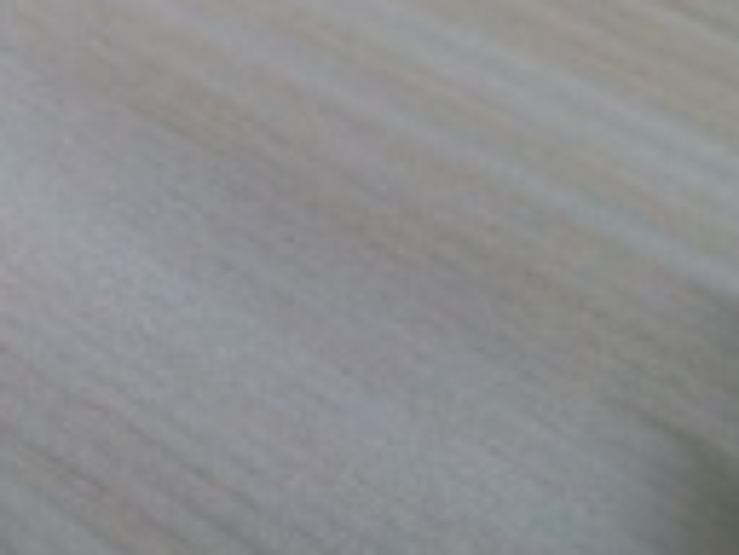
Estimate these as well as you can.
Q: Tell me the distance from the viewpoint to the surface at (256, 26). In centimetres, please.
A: 12.8 cm
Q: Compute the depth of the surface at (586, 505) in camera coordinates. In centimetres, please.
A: 11.1 cm
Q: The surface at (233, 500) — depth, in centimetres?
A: 10.5 cm
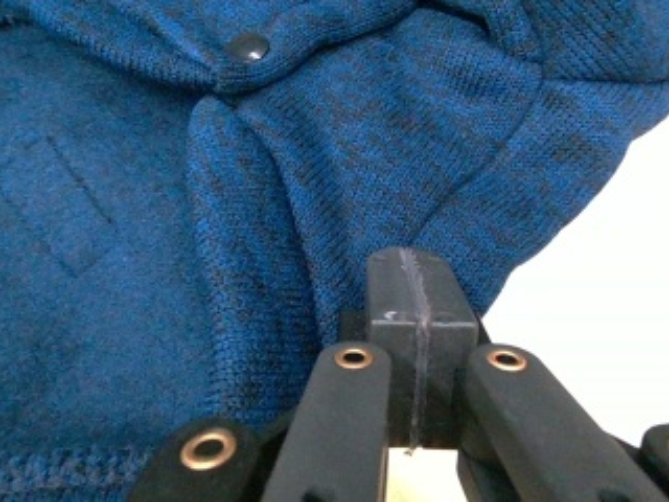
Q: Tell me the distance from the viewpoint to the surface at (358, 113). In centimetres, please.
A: 12.9 cm
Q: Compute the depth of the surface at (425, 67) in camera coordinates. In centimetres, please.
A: 13.9 cm
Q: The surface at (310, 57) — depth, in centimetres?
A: 14.2 cm
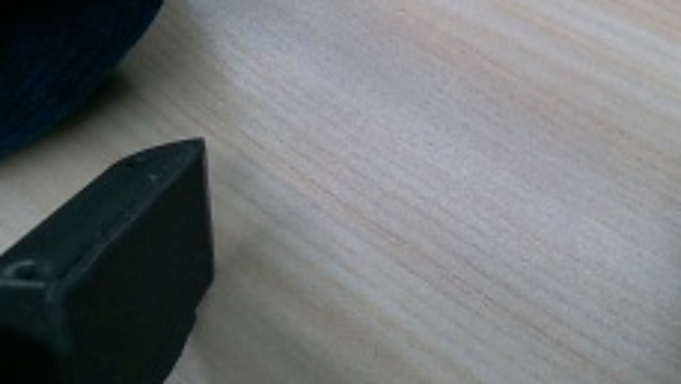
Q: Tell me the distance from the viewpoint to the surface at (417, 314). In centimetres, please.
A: 10.3 cm
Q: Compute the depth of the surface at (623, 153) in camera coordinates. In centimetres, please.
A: 10.9 cm
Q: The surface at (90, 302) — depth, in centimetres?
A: 6.3 cm
